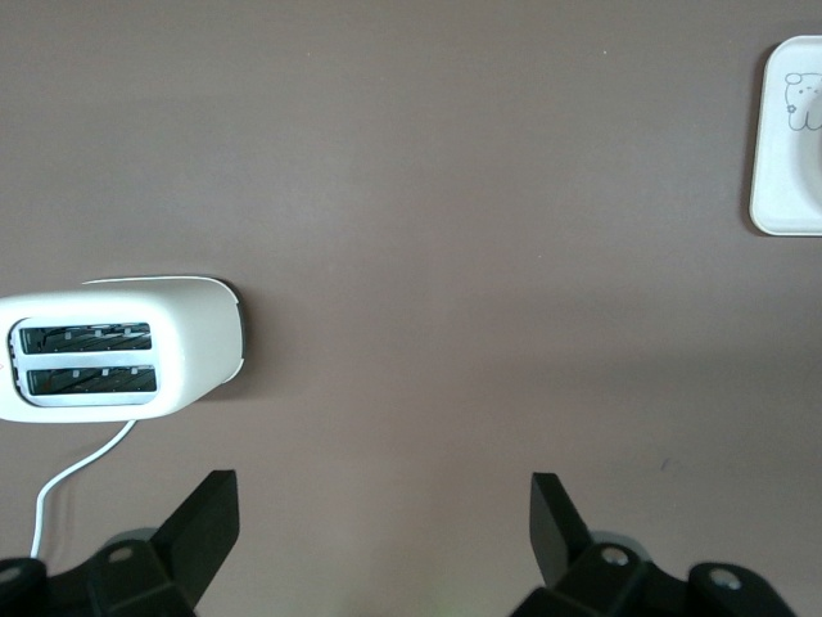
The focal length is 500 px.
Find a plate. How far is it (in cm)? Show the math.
Position in the image: (786, 193)
Edges: (786, 41), (786, 234)
Size in the image = 234 - 41 = 193 px
Real size: about 21.5 cm
Distance from the camera = focal length * real size / size in the image = 500 * 21.5 / 193 = 55.7 cm
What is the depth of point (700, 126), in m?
0.581
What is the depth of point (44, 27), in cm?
58.1
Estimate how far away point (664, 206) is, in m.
0.595
